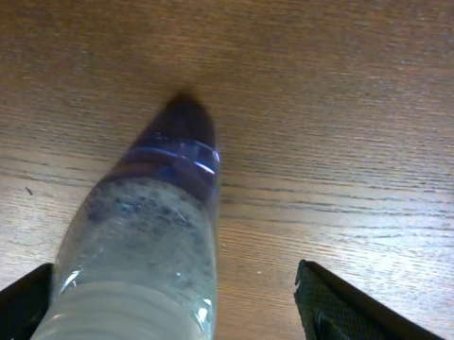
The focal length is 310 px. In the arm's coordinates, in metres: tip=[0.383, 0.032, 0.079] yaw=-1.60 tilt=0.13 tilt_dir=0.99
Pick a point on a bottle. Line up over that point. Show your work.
Bottle: at (134, 283)
Where the gripper would land: (198, 171)
Error right in the picture ≈ -0.009 m
Error up in the picture ≈ 0.013 m, after correcting for the viewing angle (in raw pixels, the point is below the landing spot)
Picture right, in the arm's axes = (cos(yaw), sin(yaw)) = (cos(-1.60), sin(-1.60)) = (-0.029, -1.000)
Picture up, in the arm's axes = (-sin(yaw), cos(yaw)) = (1.000, -0.029)
Move = error right × picture right + error up × picture up = -0.009 × (-0.029, -1.000) + 0.013 × (1.000, -0.029) = (0.013, 0.009) m
Goal = tip + move = (0.383, 0.032) + (0.013, 0.009) = (0.396, 0.041) m
Length of the move = √(0.013² + 0.009²) = 0.016 m
Already lined up (within 0.02 m)? 0.016 < 0.02, so yes
